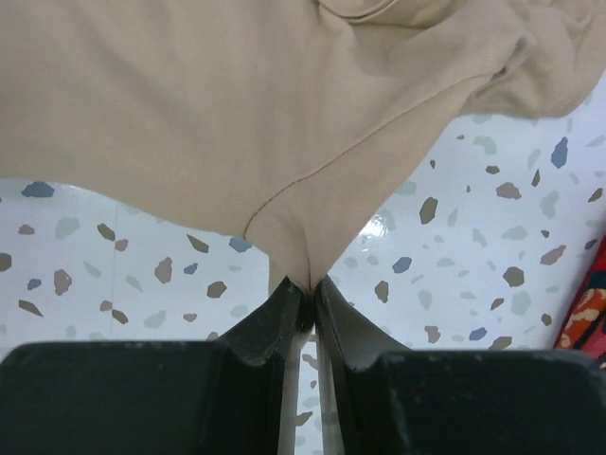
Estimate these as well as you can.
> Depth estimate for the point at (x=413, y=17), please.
21.8 cm
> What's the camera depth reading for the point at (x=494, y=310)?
30.8 cm
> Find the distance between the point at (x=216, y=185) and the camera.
24.0 cm
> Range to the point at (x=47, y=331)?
27.3 cm
